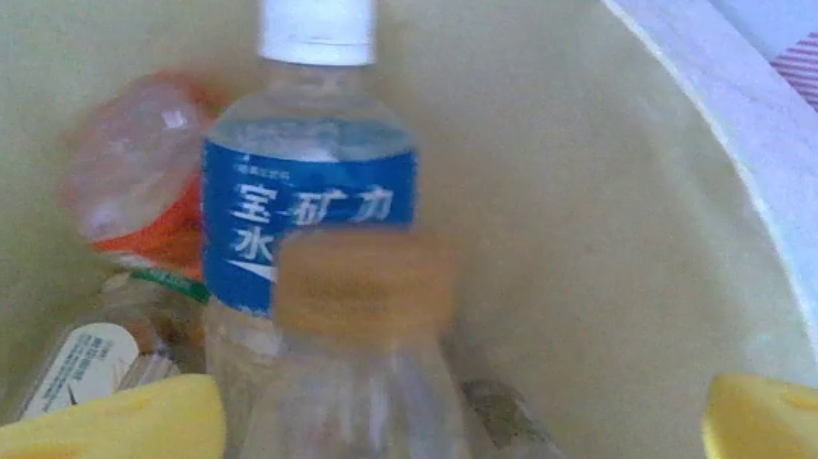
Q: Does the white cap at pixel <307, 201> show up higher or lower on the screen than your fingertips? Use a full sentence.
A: The white cap at pixel <307, 201> is higher in the frame.
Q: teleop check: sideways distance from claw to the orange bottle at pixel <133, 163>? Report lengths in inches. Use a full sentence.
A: With respect to the gripper tips, the lateral displacement of the orange bottle at pixel <133, 163> is 4.0 in left.
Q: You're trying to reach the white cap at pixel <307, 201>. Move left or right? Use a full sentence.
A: From the hand's current position, the white cap at pixel <307, 201> is to the left.
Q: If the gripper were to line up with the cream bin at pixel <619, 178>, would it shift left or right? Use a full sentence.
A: To grasp the cream bin at pixel <619, 178>, the jaws have to slide right.
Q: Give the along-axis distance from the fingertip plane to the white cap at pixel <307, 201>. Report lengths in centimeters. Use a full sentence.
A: For the fingertips to be even with the white cap at pixel <307, 201>, the arm must advance 6.4 cm.
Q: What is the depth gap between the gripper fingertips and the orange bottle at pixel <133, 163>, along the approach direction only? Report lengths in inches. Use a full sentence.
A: Ignoring sideways offset, the orange bottle at pixel <133, 163> is ahead of the fingertips along the gripper's pointing direction by 4.0 in.
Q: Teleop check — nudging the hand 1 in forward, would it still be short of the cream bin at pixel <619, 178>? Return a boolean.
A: true
